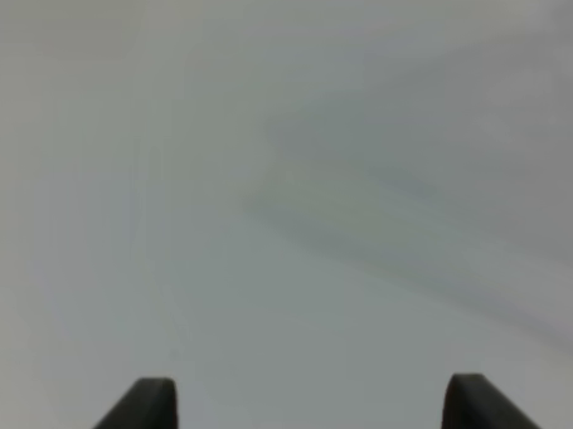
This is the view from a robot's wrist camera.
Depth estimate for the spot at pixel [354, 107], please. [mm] approximately 259 millimeters
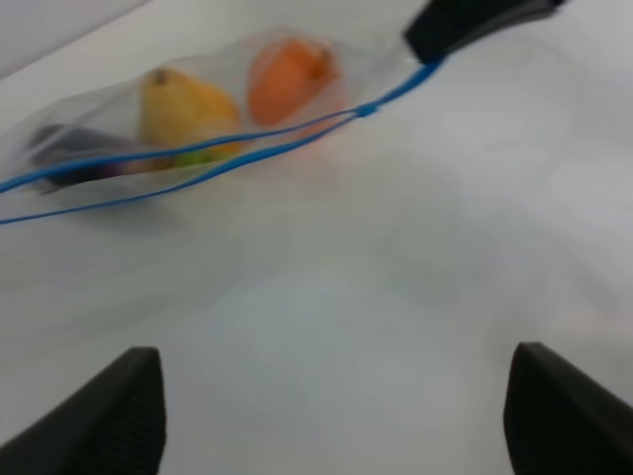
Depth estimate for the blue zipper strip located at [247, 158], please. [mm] approximately 461 millimeters
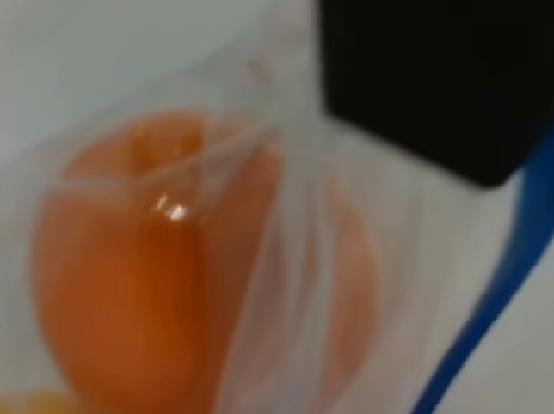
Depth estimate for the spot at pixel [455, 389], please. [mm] approximately 217 millimeters
